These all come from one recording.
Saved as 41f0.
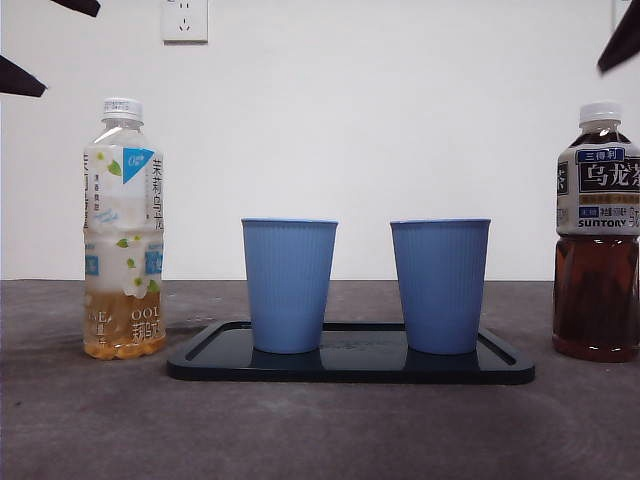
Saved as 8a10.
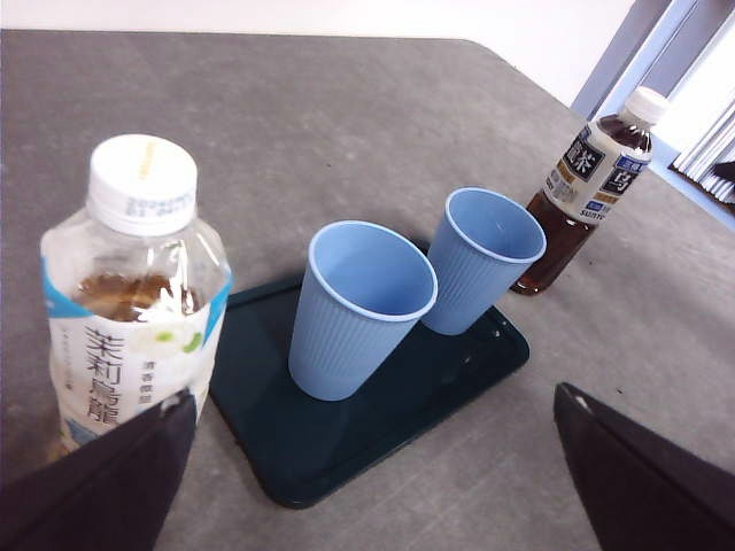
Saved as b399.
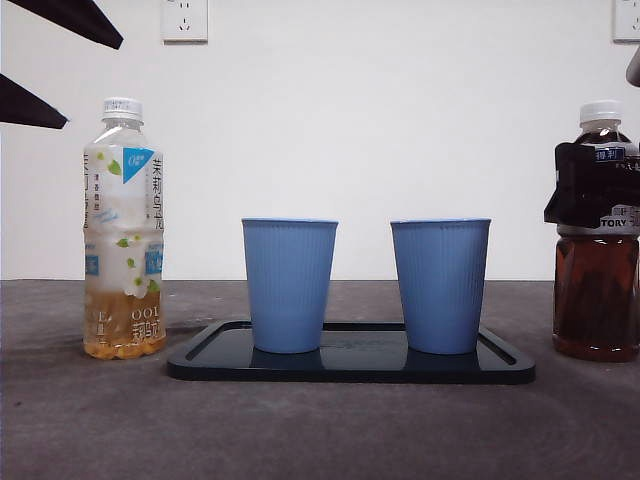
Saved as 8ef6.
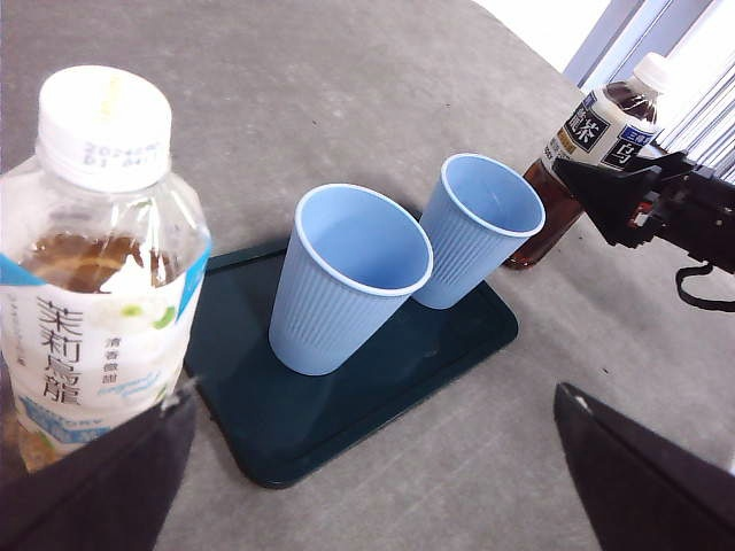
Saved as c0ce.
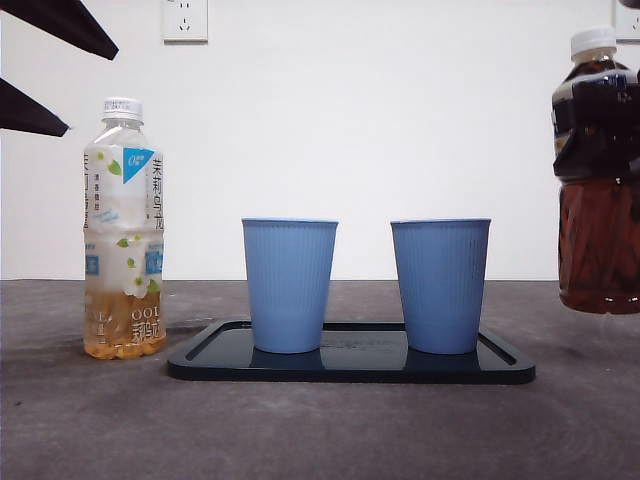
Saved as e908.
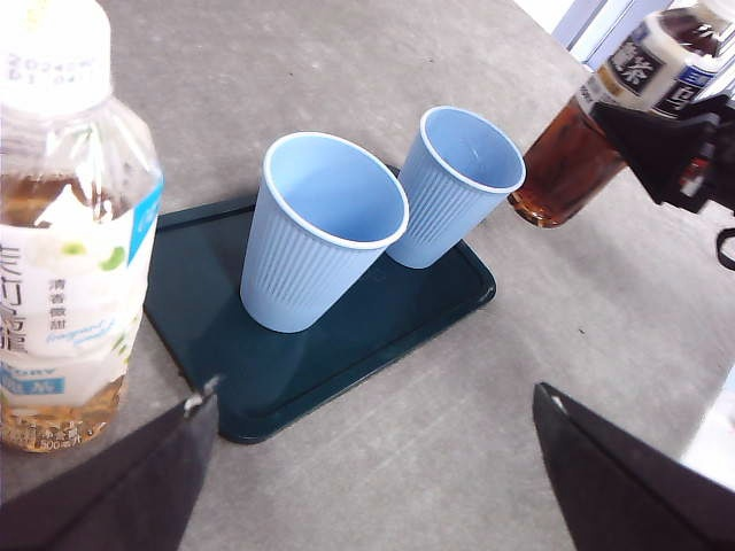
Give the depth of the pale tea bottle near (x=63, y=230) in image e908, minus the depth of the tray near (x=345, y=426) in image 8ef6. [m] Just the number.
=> -0.192
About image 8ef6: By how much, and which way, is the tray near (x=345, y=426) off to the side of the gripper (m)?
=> left by 0.021
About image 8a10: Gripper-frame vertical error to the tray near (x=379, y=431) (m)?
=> down by 0.158
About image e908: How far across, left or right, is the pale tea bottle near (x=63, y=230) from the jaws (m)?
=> left by 0.084
